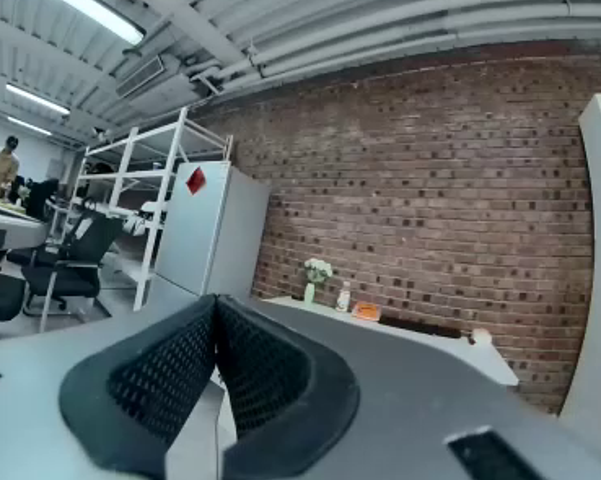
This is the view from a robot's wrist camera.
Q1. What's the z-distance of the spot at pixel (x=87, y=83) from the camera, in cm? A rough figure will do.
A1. About 224 centimetres from the camera.

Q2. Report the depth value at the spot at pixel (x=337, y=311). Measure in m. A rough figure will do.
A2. Around 1.55 metres.

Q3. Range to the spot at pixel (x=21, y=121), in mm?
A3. Roughly 2589 millimetres from the viewpoint.

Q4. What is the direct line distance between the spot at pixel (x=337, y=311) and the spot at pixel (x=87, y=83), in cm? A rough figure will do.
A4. Roughly 435 centimetres in a straight line.

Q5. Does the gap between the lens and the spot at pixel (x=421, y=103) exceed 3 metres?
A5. no

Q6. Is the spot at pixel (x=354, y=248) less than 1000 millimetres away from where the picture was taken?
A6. no

